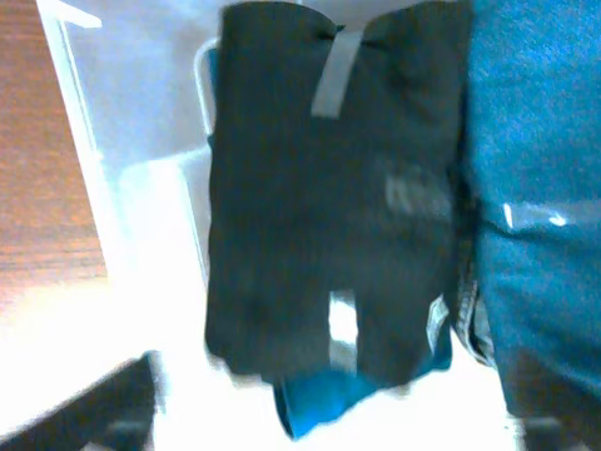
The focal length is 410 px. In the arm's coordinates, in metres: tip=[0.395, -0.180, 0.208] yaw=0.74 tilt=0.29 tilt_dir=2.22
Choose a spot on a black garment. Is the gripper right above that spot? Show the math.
Black garment: at (332, 221)
Where the gripper would land: (331, 266)
Error right in the image ≈ 0.001 m
Error up in the image ≈ 0.020 m
Image right, in the arm's axes = (cos(yaw), sin(yaw)) = (cos(0.74), sin(0.74)) = (0.738, 0.674)
Image up, in the arm's axes = (-sin(yaw), cos(yaw)) = (-0.674, 0.738)
Move = error right × image right + error up × image up = 0.001 × (0.738, 0.674) + 0.020 × (-0.674, 0.738) = (-0.013, 0.015) m
Target = tip + move = (0.395, -0.180) + (-0.013, 0.015) = (0.382, -0.165) m
Distance to move = √((-0.013)² + 0.015²) = 0.01985 m
Lined up (within 0.02 m)? 0.01985 < 0.02, so yes
